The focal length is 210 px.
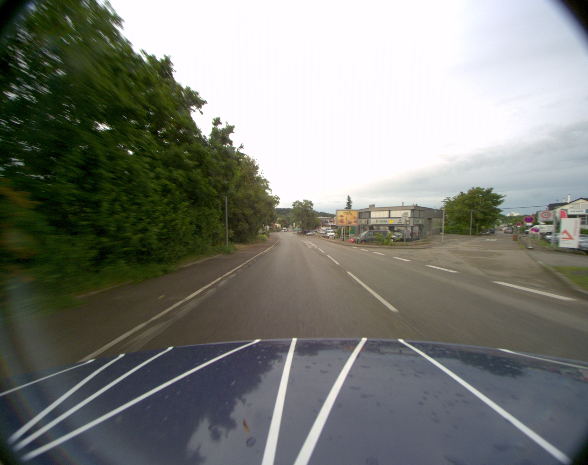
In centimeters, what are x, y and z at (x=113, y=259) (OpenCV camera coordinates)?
(-517, 70, 588)

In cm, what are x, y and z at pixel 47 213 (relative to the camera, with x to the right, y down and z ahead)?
(-561, -49, 467)

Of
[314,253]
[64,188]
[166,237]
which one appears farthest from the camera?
[314,253]

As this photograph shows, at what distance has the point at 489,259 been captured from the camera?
37.2 ft

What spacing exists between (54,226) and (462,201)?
2794 inches

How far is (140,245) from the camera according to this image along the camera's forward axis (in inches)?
238

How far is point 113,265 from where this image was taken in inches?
228

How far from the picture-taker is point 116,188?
599cm

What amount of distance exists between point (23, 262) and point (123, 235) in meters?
2.28

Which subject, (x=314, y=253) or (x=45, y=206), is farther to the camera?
(x=314, y=253)

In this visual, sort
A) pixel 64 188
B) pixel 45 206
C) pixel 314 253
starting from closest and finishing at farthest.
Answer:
pixel 45 206
pixel 64 188
pixel 314 253

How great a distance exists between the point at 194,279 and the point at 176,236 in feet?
7.22

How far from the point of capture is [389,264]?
378 inches

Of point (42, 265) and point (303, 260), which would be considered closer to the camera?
point (42, 265)

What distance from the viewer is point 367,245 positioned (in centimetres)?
1953

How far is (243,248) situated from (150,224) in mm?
12448

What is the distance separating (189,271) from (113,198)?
339 centimetres

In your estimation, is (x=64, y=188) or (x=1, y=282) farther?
(x=64, y=188)

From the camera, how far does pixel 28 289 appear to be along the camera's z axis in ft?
12.2

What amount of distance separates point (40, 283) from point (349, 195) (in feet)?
193

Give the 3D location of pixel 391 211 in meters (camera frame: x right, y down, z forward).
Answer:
(17.83, -4.34, 38.12)

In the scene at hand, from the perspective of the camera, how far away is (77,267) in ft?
15.3

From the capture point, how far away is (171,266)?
9014mm
